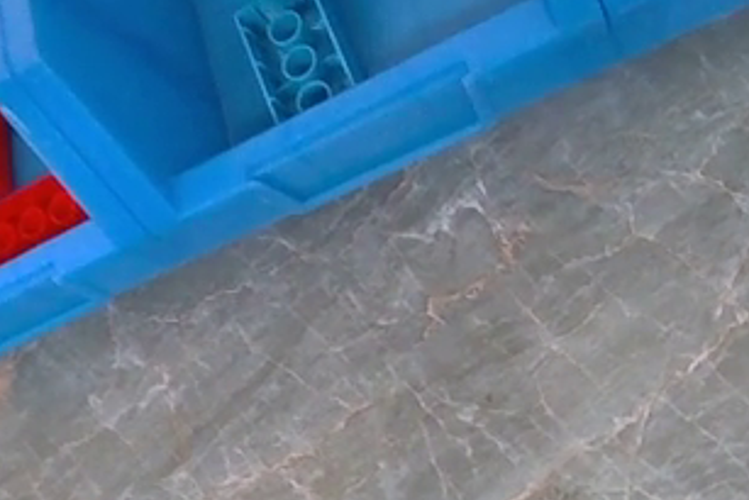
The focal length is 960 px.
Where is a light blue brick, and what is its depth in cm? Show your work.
Position in the image: (301, 64)
Edge pixels: (251, 65), (333, 27)
Apparent size = sqrt((333 - 251)^2 + (65 - 27)^2) = 90 px
Real size: about 3.2 cm
Depth = focal length * real size / apparent size = 960 * 3.2 / 90 = 34.1 cm
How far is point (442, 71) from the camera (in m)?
0.274
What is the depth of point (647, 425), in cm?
28.3
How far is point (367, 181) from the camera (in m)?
0.316
